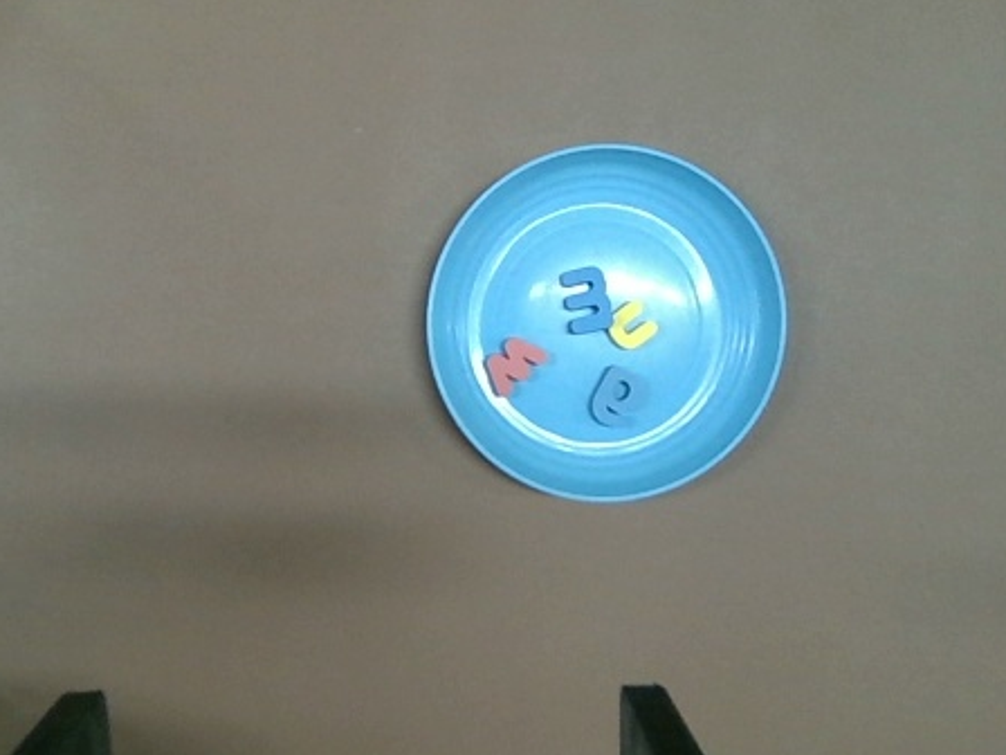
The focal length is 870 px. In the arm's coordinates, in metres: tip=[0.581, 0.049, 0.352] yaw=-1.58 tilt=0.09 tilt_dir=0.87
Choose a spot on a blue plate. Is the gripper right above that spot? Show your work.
Blue plate: at (607, 313)
Going straight down, the gripper lands at: (443, 450)
Gap right in the picture ≈ 0.095 m
Gap up in the picture ≈ 0.078 m
Picture right, in the arm's axes = (cos(yaw), sin(yaw)) = (cos(-1.58), sin(-1.58)) = (-0.009, -1.000)
Picture up, in the arm's axes = (-sin(yaw), cos(yaw)) = (1.000, -0.009)
Move = gap right × picture right + gap up × picture up = 0.095 × (-0.009, -1.000) + 0.078 × (1.000, -0.009) = (0.077, -0.096) m
New position = tip + move = (0.581, 0.049) + (0.077, -0.096) = (0.658, -0.047) m
Distance to move = √(0.077² + (-0.096)²) = 0.123 m
Lined up (within 0.02 m)? 0.123 ≥ 0.02, so no
